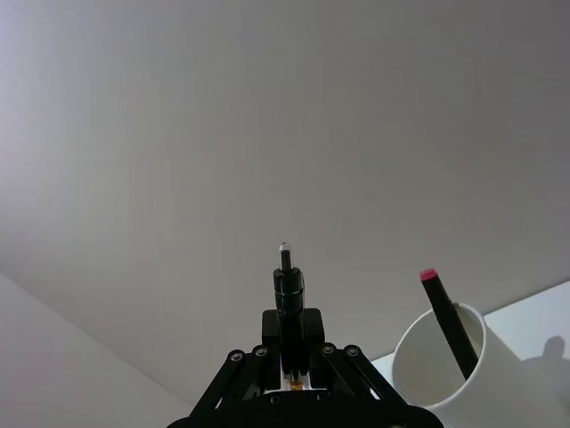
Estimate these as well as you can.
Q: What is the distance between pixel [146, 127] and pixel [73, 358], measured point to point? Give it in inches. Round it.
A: Approx. 22 in
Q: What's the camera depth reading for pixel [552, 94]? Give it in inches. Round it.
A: Approx. 10 in
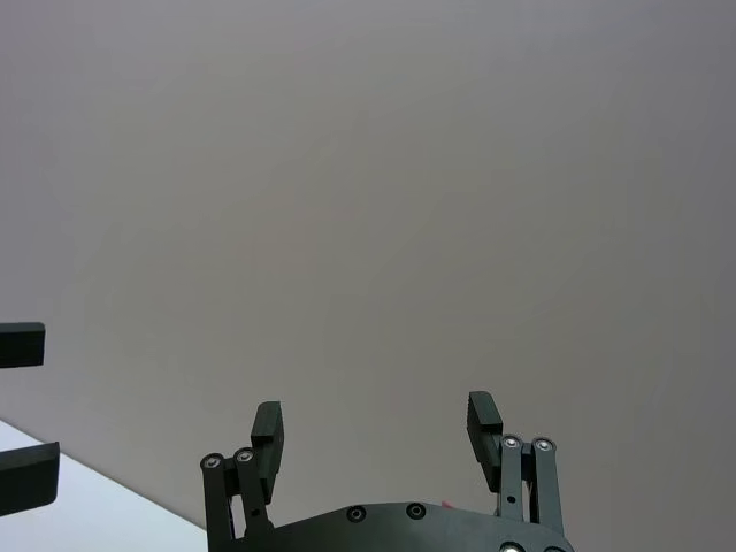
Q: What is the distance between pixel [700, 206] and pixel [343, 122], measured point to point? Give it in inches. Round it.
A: Approx. 8 in
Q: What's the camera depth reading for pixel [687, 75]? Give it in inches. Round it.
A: Approx. 9 in
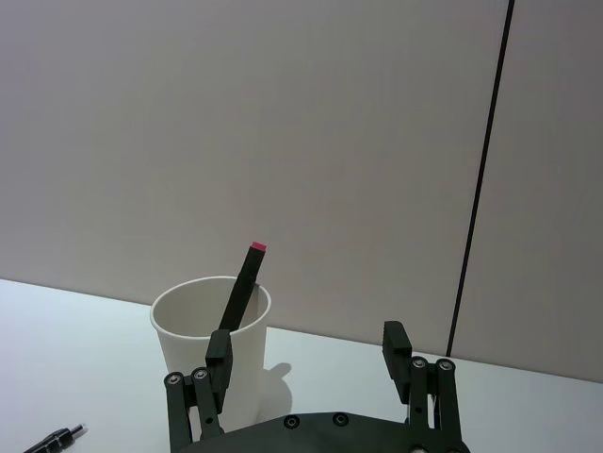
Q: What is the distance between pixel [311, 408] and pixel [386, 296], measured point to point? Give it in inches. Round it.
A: Approx. 5 in
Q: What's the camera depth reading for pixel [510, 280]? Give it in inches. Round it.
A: Approx. 14 in
